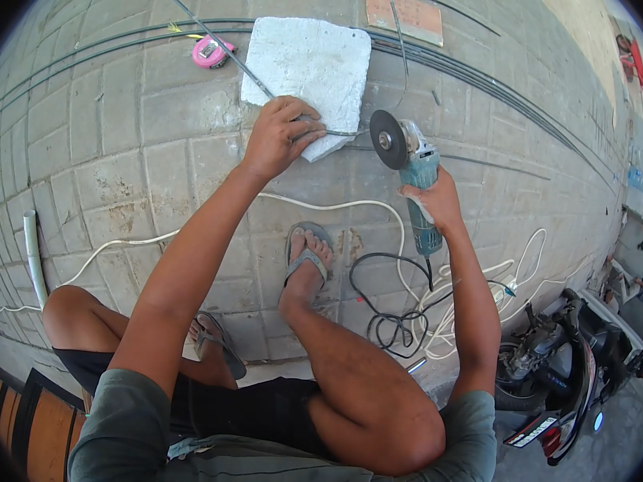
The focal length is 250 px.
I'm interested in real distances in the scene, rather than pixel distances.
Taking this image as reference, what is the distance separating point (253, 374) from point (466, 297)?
2.205 ft

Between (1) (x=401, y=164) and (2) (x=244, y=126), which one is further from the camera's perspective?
(2) (x=244, y=126)

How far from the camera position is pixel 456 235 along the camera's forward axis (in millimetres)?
350

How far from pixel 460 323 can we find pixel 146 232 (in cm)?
64.4

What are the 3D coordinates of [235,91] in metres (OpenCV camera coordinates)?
(-0.162, -0.281, 0.381)

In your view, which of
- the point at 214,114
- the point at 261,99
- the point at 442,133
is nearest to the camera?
the point at 261,99

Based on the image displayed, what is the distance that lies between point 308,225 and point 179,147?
31.5 centimetres

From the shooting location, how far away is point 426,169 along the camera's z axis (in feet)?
1.164

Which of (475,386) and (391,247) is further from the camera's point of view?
(391,247)

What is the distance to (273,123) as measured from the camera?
31.9 centimetres

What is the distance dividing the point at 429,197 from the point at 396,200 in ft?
0.676

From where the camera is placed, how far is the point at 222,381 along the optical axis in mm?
487

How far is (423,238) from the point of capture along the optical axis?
1.396ft

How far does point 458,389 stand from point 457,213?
0.279 metres

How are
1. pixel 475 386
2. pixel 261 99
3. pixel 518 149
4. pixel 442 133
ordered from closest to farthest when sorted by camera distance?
pixel 475 386
pixel 261 99
pixel 442 133
pixel 518 149

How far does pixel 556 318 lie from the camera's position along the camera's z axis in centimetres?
105.7

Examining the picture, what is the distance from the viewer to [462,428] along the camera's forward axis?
197mm

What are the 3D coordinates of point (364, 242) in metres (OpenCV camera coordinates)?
(0.102, 0.003, 0.578)

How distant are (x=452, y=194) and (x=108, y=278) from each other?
0.801 m

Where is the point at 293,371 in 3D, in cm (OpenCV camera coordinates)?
(-9.9, 44.2, 75.7)

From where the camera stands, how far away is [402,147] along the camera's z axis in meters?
0.322

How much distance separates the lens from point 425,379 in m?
1.060

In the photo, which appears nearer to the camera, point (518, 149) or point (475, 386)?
point (475, 386)
